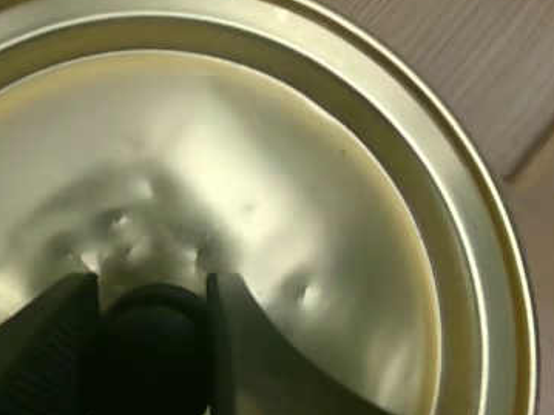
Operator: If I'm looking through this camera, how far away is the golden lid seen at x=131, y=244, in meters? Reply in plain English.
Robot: From the lens, the golden lid seen at x=131, y=244 is about 0.140 meters away.
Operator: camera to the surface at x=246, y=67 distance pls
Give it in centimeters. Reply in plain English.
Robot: The surface at x=246, y=67 appears at a camera distance of 14.5 centimeters.
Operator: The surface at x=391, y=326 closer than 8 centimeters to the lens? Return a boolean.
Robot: False
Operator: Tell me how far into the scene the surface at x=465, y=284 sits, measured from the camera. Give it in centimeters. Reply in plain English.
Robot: In camera coordinates, the surface at x=465, y=284 has a depth of 14.3 centimeters.
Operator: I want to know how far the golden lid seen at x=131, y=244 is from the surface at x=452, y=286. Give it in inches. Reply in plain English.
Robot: The distance separating the golden lid seen at x=131, y=244 and the surface at x=452, y=286 is roughly 3.0 inches.
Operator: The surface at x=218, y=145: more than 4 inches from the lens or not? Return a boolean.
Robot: True
